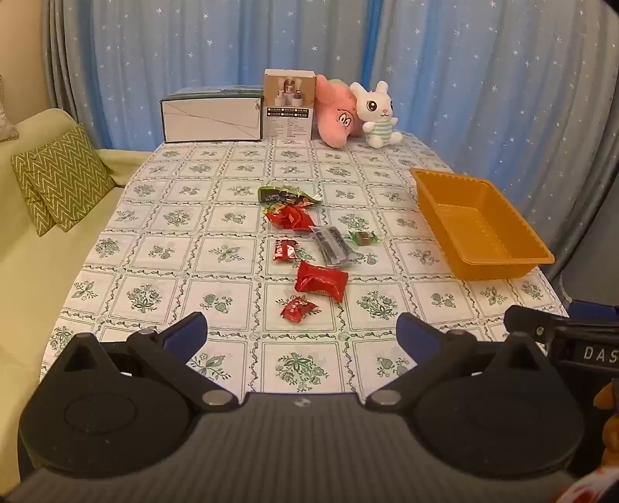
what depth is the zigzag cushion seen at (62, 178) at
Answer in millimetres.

I'd estimate 865 millimetres.

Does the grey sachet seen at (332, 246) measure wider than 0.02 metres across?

Yes

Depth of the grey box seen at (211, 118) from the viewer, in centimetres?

Somewhere near 68 centimetres.

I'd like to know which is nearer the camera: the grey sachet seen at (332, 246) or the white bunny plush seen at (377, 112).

The grey sachet, by the look of it.

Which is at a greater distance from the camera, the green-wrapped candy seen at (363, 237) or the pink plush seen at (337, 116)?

I'd go with the pink plush.

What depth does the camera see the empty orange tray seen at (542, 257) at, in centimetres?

It's roughly 35 centimetres from the lens.

